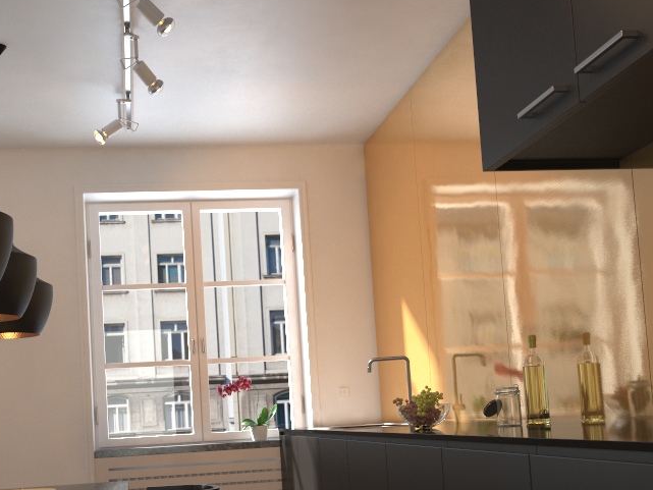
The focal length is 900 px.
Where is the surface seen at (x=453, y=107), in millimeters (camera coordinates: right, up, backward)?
(626, 673, -4633)

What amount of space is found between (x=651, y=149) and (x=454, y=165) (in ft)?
5.64

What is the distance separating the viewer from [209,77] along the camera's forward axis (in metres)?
4.90

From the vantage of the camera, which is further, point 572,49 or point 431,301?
point 431,301

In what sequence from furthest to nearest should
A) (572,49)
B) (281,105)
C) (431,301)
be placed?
(281,105) > (431,301) > (572,49)

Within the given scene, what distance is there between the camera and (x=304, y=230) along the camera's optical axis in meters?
6.11

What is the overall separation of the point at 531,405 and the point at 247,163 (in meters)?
3.22

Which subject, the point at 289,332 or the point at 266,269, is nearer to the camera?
the point at 289,332

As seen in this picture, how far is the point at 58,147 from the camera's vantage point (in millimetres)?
5847

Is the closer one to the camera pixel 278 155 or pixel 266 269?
pixel 278 155

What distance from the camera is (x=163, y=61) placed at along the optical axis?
4.64 meters

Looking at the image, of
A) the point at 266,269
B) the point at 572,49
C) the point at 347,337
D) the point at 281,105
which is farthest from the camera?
the point at 266,269

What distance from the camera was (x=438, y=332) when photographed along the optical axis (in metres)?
4.88

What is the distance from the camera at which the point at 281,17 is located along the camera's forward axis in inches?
168

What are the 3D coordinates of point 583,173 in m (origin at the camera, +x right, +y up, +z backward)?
(0.92, 0.25, -3.37)

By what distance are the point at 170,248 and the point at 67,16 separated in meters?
53.8

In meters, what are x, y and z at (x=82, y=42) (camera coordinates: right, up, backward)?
(-1.16, 0.96, -4.33)

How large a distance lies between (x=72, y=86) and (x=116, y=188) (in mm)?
1153

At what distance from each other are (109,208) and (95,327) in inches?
32.3

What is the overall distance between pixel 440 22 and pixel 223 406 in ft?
171

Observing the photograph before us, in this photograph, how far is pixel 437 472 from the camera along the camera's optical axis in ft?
9.20

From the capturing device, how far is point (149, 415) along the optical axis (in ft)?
179

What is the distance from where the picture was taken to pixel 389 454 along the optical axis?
3317 mm
